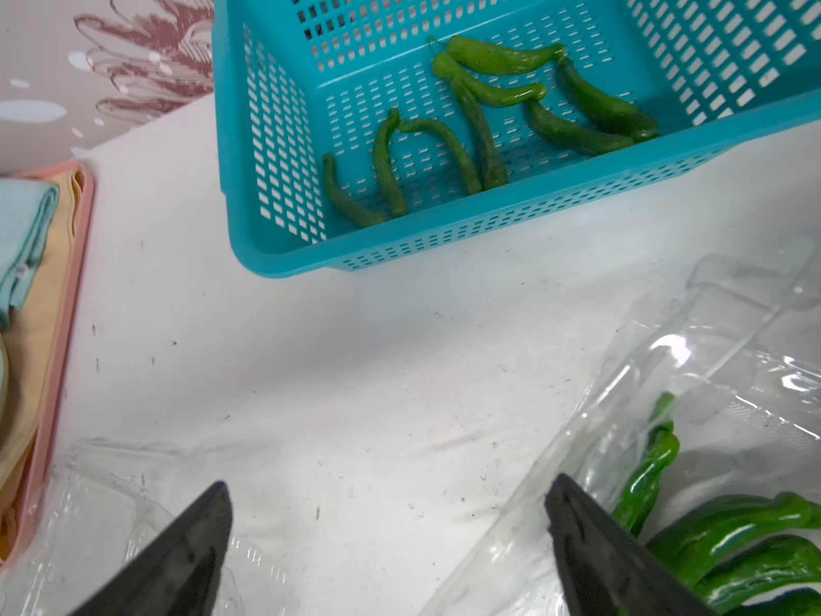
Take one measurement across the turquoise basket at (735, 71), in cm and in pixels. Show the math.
Actual size: about 28.5 cm
Edges: (217, 138), (750, 138)
Size in the image = 750 - 217 = 533 px
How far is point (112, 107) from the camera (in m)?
0.39
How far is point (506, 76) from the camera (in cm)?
30.4
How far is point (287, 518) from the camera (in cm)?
25.5
